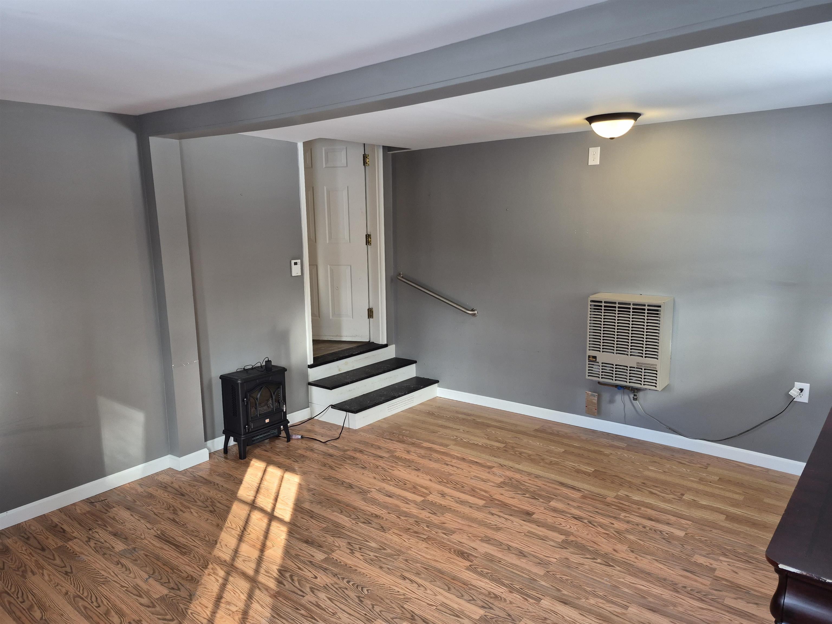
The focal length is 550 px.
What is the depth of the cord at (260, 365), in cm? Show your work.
Opposite edges: (236, 369), (271, 369)
True size ≈ 25.7 cm
Size in pixels = 271 − 236 = 35 px
Distance from the camera = focal length × true size / size in pixels = 550 × 25.7 / 35 = 403.9 cm
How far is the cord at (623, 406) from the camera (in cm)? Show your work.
Opposite edges: (622, 389), (625, 424)
True size ≈ 26.0 cm
Size in pixels = √((625 − 622)² + (424 − 389)²) = 35 px
Distance from the camera = focal length × true size / size in pixels = 550 × 26.0 / 35 = 408.6 cm
